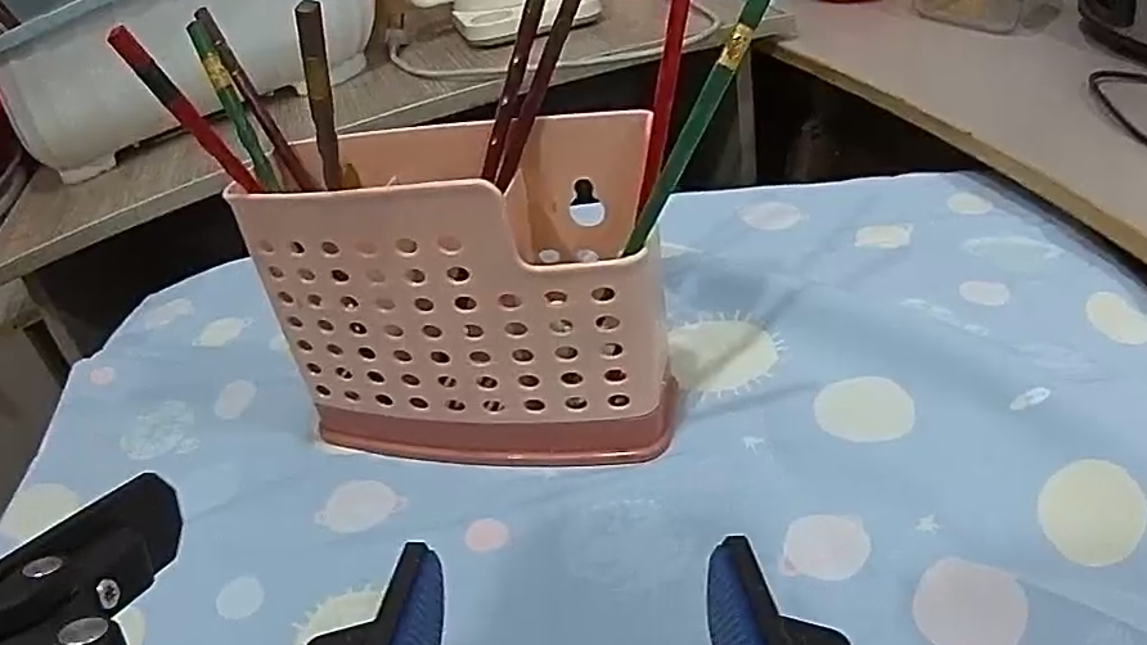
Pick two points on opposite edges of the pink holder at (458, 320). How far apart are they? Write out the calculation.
Real size ≈ 16.0 cm
Edge pixels: (436, 125), (467, 462)
Apparent size = √((467 - 436)² + (462 - 125)²) = 338 px
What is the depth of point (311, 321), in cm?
35.9
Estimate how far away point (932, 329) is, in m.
0.398
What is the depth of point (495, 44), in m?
0.728
